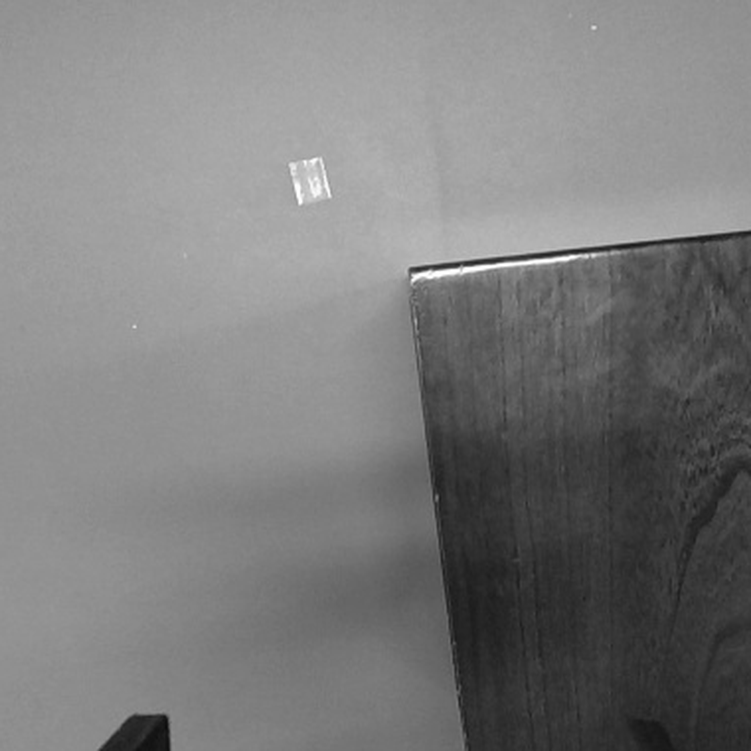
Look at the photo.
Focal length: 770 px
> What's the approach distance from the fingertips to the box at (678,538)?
23.1 centimeters
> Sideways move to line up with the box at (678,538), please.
13.0 centimeters right
